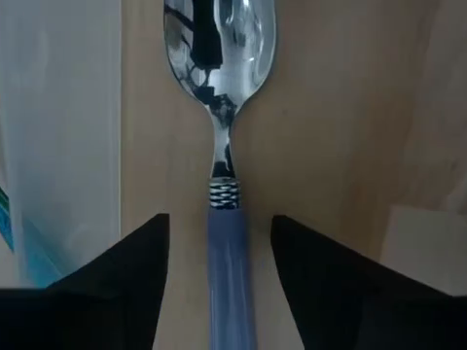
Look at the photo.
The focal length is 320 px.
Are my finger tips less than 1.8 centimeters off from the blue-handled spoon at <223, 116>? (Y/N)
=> N.
